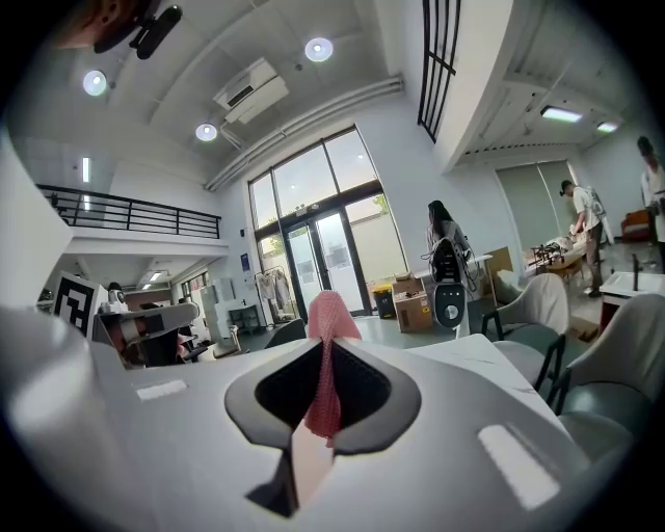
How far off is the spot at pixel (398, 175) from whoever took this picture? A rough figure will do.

Depth: 98 in.

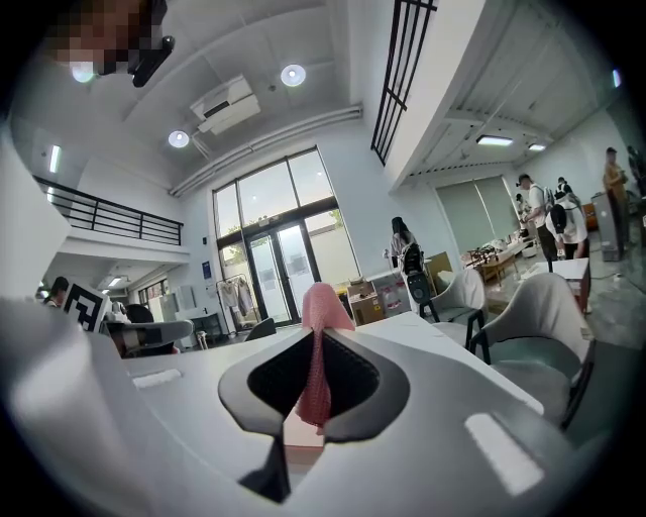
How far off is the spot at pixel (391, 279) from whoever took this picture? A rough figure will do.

Depth: 94 in.

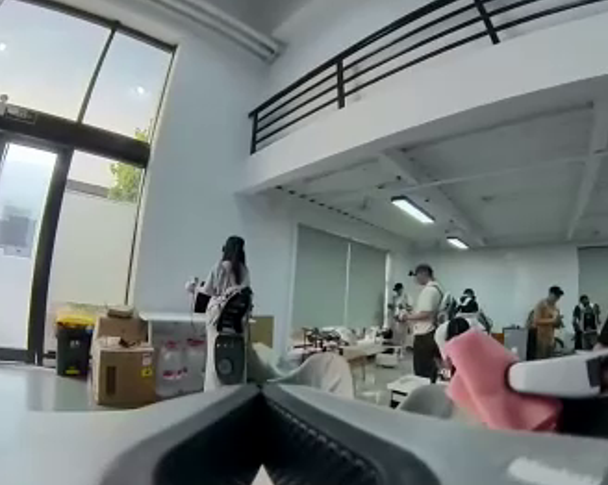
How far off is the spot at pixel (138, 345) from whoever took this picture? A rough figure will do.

Depth: 77 in.

